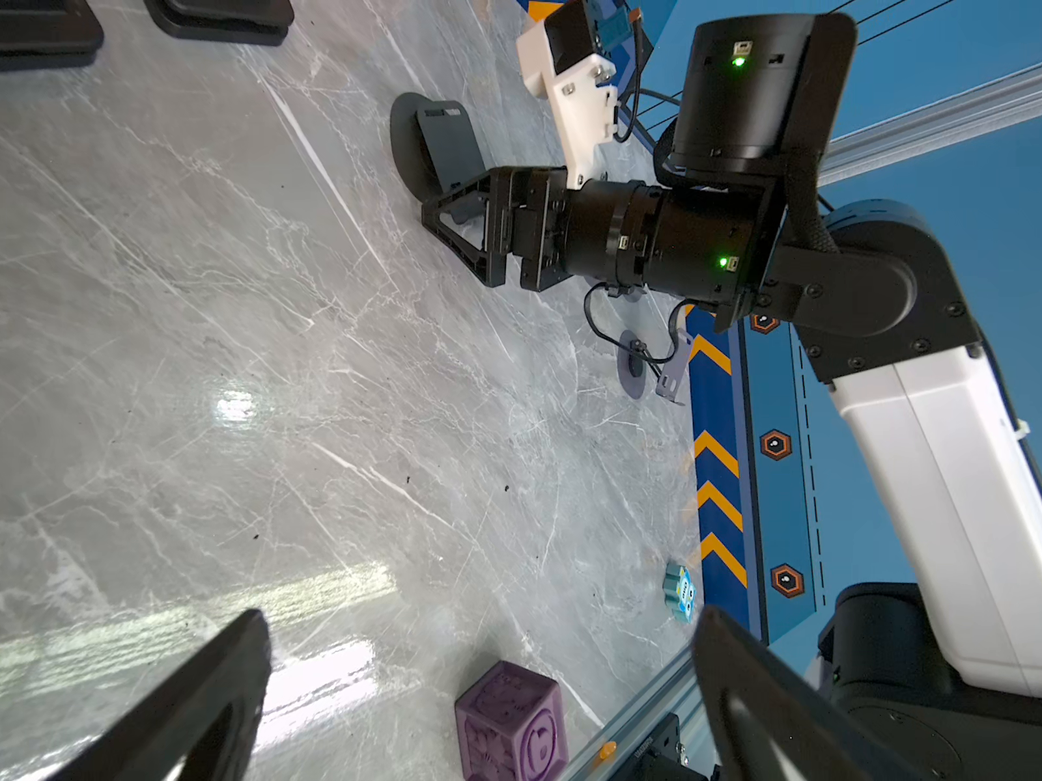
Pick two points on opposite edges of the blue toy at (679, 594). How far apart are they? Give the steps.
Actual size ≈ 7.1 cm
Endpoints: (679, 563), (679, 619)
Size in pixels = 619 - 563 = 56 px
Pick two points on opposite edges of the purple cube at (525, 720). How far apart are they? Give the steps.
Actual size ≈ 7.4 cm
Endpoints: (457, 729), (563, 716)
Size in pixels = √((563 - 457)² + (729 - 716)²) = 107 px
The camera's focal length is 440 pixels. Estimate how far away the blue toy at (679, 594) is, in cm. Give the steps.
Depth = focal length × actual size / size in pixels = 440 × 7.1 / 56 = 55.8 cm
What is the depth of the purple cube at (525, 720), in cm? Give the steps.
Depth = focal length × actual size / size in pixels = 440 × 7.4 / 107 = 30.4 cm
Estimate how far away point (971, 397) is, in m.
0.193
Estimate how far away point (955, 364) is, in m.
0.193
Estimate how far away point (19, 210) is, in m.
0.171
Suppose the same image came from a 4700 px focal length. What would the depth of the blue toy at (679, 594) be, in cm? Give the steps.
Depth = focal length × actual size / size in pixels = 4700 × 7.1 / 56 = 595.9 cm
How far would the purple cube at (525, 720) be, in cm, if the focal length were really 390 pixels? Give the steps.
Depth = focal length × actual size / size in pixels = 390 × 7.4 / 107 = 27.0 cm
